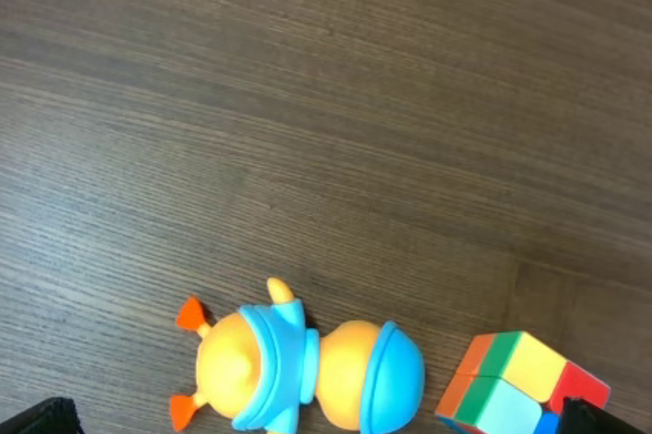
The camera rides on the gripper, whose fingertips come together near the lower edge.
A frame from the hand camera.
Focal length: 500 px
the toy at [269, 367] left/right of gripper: Left
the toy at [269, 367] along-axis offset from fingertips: 4 in
